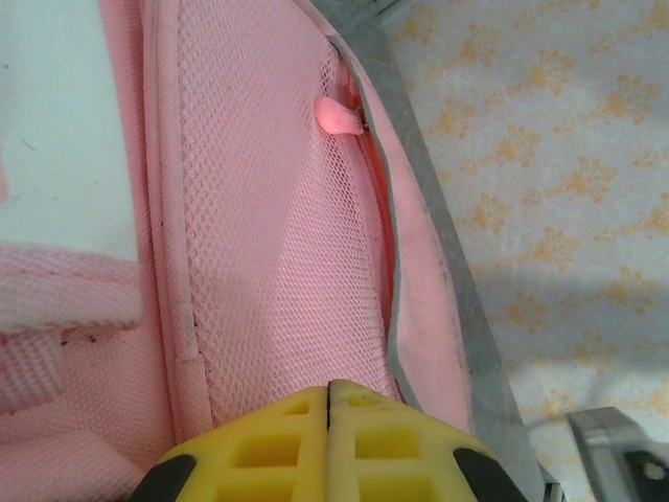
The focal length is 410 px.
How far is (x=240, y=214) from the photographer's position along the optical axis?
10.7 centimetres

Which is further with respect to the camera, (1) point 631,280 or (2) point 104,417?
(1) point 631,280

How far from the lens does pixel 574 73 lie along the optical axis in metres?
0.48

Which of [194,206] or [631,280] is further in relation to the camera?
[631,280]

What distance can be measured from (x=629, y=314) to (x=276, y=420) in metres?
0.56

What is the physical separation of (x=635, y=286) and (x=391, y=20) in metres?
0.48

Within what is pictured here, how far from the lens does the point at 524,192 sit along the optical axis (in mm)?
538

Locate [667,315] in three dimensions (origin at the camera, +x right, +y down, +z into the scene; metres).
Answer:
(0.391, 0.073, 0.472)

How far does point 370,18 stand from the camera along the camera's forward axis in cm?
50.4

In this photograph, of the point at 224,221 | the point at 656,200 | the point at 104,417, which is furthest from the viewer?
the point at 656,200

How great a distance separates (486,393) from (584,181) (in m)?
0.28

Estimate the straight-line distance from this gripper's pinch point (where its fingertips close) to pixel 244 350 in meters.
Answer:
0.03

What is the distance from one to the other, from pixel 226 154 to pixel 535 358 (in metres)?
0.58

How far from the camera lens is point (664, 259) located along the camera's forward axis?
1.526ft

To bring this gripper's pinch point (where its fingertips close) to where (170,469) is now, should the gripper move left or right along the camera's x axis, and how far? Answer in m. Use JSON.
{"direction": "left", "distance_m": 0.024}

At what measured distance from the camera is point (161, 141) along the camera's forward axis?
93 mm

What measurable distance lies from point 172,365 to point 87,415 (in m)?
0.02

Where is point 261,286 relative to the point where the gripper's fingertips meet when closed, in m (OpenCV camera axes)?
(-0.019, -0.026, 0.016)

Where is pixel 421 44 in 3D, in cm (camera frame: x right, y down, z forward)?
(13.1, -29.4, 57.9)

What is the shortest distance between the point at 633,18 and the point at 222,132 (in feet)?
1.79

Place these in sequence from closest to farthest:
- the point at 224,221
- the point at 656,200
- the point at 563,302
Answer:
the point at 224,221 → the point at 656,200 → the point at 563,302

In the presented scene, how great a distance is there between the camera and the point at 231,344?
0.322 feet

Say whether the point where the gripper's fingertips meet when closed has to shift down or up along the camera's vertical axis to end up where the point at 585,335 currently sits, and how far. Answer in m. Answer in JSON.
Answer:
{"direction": "down", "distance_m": 0.072}

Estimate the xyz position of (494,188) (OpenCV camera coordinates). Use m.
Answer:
(0.225, -0.086, 0.558)

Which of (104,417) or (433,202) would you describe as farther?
(433,202)

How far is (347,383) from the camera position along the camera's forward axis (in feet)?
0.29

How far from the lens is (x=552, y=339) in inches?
21.49
